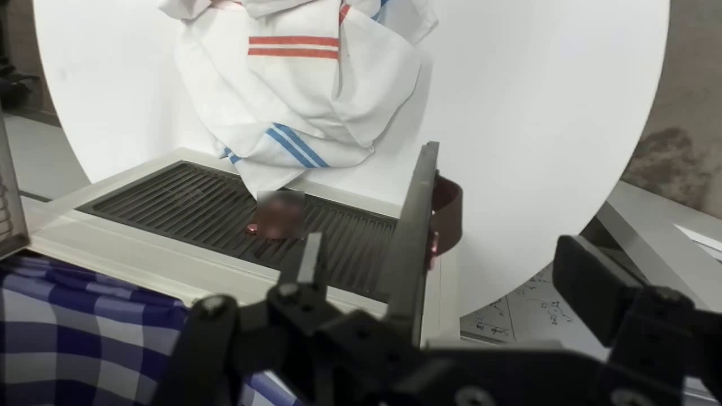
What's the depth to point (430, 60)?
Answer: 56.0 cm
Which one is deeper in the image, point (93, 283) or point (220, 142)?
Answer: point (220, 142)
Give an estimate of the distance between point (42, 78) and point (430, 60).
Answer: 177.0 cm
